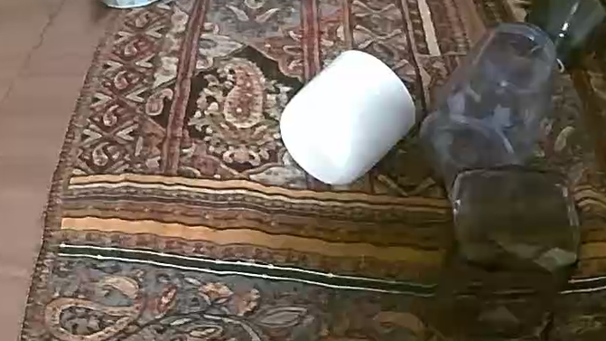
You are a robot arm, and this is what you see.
Query: To get the dark green cup near (573, 16) more centred, should the arm rotate the camera a bit right?
Result: yes
Query: After flipping this image so top swaps with bottom, is the dark green cup near (573, 16) on the right or left?
Result: right
Query: Plotting raw top-origin pixel (x, y) centers on a standard y-up chart, which point sits nearer the chart's bottom, the white cup near (349, 116) or the dark green cup near (573, 16)?
Result: the dark green cup
